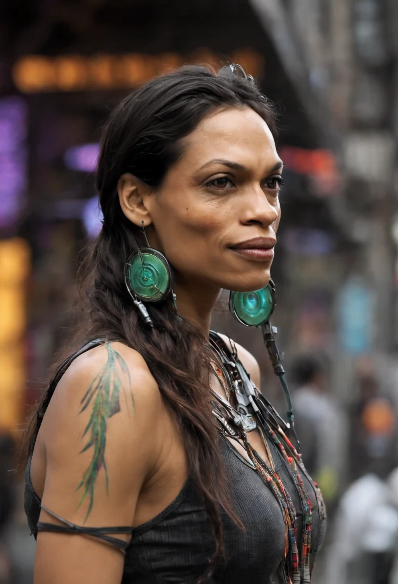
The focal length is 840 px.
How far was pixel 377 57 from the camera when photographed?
32.8 metres

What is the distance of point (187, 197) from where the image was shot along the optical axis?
2.20 meters

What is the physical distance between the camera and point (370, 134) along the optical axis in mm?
33031

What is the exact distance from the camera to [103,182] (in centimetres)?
235

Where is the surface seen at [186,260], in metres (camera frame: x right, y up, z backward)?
(-0.03, 0.08, -2.23)

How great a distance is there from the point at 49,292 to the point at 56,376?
851 centimetres

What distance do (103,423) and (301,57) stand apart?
949cm

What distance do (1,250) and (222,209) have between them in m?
8.10

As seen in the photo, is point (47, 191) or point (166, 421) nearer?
point (166, 421)

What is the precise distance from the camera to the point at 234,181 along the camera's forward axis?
2.24 metres

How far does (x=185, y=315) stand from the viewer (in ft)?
7.82

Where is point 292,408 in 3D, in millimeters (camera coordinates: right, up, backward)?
(303, -379, -2729)

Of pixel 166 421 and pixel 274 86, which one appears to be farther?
pixel 274 86

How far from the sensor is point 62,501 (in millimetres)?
1887

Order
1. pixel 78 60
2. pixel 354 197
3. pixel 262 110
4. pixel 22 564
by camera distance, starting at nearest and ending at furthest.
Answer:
pixel 262 110 → pixel 22 564 → pixel 78 60 → pixel 354 197

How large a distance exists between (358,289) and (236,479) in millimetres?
25370

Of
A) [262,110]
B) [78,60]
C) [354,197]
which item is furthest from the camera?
[354,197]

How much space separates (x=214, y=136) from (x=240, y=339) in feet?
29.3

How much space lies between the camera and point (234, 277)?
7.38ft

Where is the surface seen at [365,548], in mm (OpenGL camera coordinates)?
(1438, -2213, -7266)

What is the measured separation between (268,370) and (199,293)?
25.8 feet

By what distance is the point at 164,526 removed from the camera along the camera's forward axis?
1.98m

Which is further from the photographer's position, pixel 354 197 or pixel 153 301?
pixel 354 197
